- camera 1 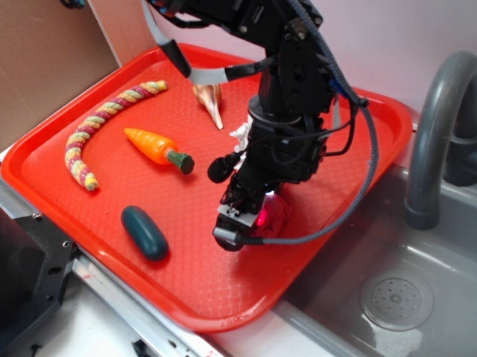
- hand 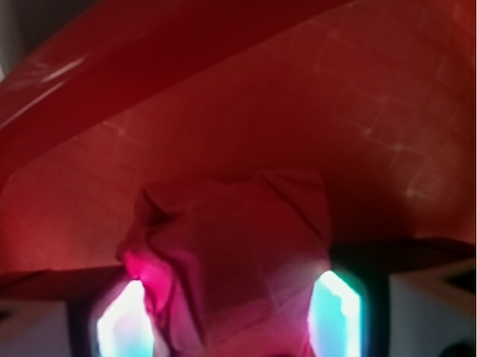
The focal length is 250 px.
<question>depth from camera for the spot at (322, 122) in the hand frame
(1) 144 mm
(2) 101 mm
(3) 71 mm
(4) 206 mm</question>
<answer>3</answer>
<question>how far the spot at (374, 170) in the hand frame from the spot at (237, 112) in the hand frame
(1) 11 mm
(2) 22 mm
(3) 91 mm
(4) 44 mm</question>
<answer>4</answer>
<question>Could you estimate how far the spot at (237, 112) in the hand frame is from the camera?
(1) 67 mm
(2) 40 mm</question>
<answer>1</answer>
